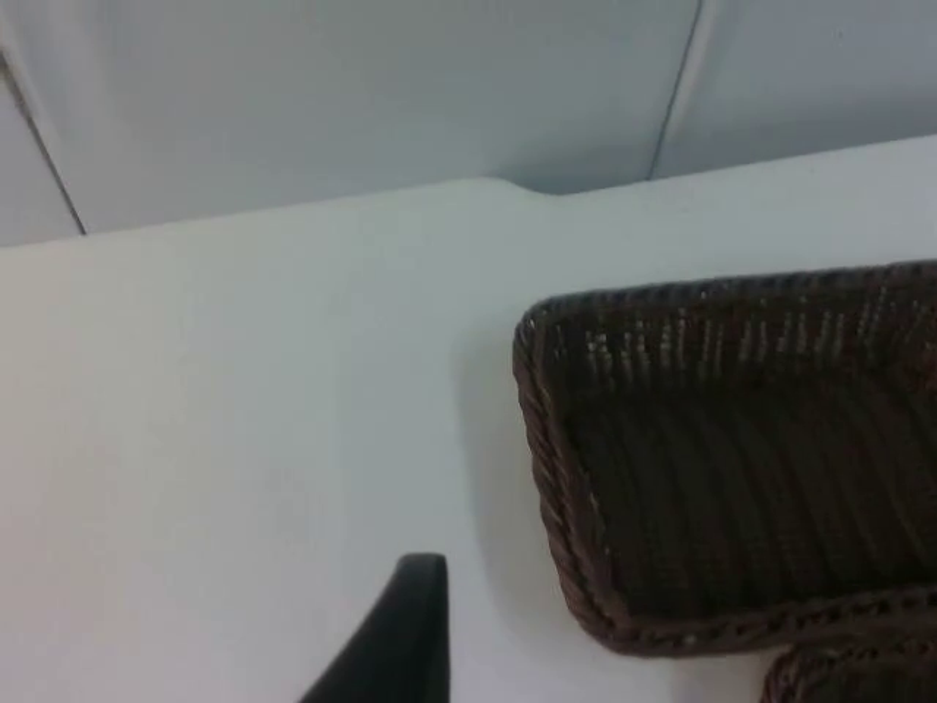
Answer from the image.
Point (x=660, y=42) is 3.6 in above the table.
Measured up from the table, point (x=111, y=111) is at 3.8 in.
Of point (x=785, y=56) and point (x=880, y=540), point (x=880, y=540) is lower.
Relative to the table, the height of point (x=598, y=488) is 0.6 in.
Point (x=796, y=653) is 2.4 in above the table.
